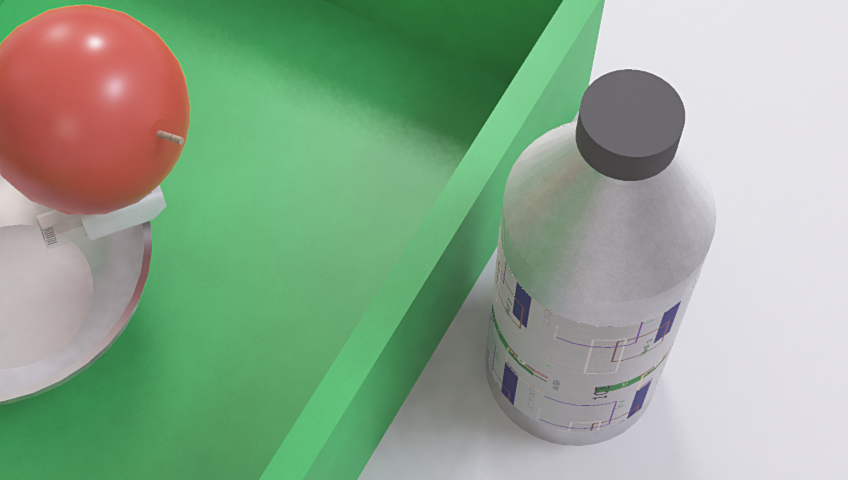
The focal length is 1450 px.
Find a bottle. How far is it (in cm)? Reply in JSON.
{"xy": [596, 262], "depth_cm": 43.5}
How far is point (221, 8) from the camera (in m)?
0.642
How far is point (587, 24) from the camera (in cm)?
55.6
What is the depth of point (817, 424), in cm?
55.3
